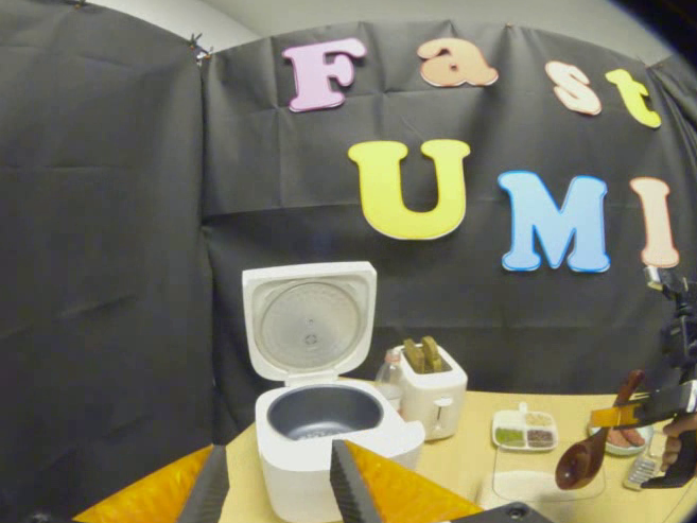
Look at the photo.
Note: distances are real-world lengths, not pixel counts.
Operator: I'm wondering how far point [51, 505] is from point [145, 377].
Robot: 56.4 cm
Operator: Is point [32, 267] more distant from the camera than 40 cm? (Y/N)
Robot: Y
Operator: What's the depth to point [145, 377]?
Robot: 83.3 cm
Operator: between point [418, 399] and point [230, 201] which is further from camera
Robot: point [230, 201]
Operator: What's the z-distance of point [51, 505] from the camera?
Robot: 37.8 cm
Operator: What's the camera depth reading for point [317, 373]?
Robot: 70.4 cm
